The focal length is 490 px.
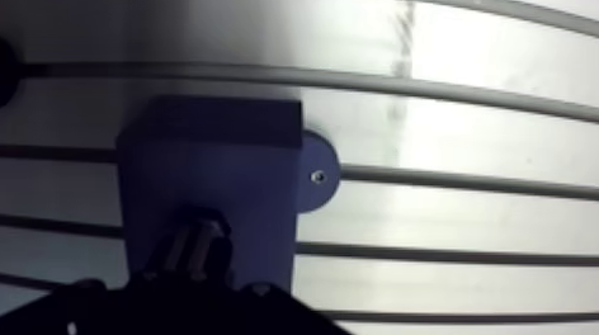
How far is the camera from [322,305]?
0.300 metres

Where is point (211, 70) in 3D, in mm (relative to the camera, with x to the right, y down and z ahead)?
(-45, -51, 246)

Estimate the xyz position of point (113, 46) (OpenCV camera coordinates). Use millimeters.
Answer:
(-96, -64, 236)

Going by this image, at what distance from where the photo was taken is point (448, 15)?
0.752ft

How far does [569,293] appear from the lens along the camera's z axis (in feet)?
0.973

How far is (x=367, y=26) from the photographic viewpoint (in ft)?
0.762

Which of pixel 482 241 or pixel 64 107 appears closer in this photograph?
pixel 64 107

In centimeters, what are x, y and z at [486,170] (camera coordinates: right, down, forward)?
(10.6, 0.1, 26.1)

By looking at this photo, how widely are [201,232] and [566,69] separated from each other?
21.1cm

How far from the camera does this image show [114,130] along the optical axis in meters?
0.254

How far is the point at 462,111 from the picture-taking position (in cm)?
24.8

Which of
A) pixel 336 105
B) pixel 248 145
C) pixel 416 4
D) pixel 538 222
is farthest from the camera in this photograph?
pixel 538 222

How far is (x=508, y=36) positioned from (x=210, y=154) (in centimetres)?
16.4

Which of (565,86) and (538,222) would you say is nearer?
(565,86)

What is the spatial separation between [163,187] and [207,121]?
37 mm

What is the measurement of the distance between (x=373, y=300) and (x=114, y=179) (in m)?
0.174

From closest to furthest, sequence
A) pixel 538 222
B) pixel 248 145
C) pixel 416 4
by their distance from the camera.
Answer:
1. pixel 248 145
2. pixel 416 4
3. pixel 538 222

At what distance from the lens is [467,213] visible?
0.892 feet

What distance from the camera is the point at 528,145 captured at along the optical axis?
0.255m

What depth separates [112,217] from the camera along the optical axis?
0.275 metres

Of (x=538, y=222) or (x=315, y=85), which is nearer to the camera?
(x=315, y=85)

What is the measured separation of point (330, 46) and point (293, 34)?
19mm

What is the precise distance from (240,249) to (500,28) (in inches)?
6.71
